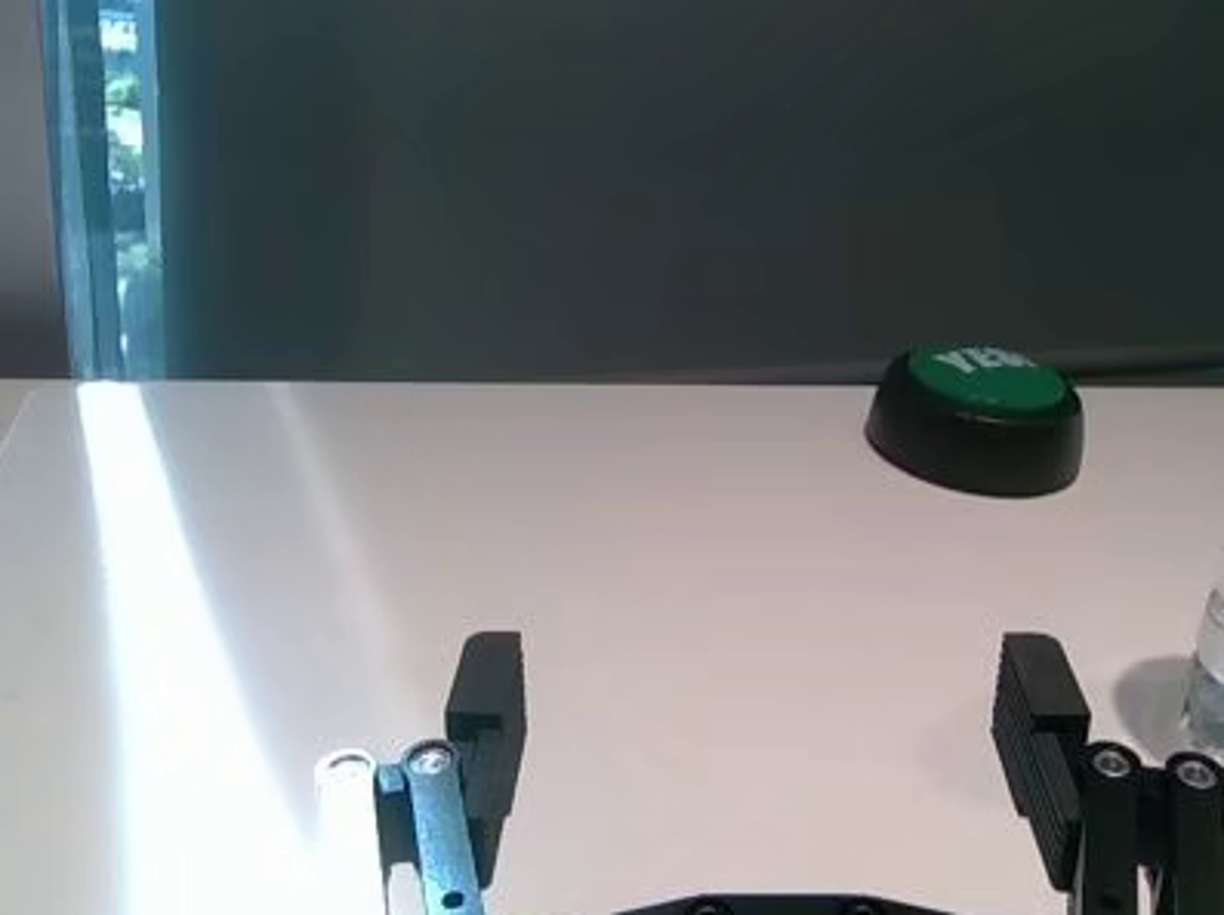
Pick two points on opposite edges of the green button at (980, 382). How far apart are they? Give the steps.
Physical span: about 6.1 cm
Endpoints: (917, 382), (1062, 382)
Span in pixels = 1062 - 917 = 145 px
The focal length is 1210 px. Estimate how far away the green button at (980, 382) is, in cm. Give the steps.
Depth = focal length * physical span / span in pixels = 1210 * 6.1 / 145 = 50.9 cm
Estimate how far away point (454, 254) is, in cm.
99.8
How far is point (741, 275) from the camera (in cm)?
110.1
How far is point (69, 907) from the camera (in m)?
0.250
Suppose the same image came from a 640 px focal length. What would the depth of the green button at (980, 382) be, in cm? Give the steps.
Depth = focal length * physical span / span in pixels = 640 * 6.1 / 145 = 26.9 cm
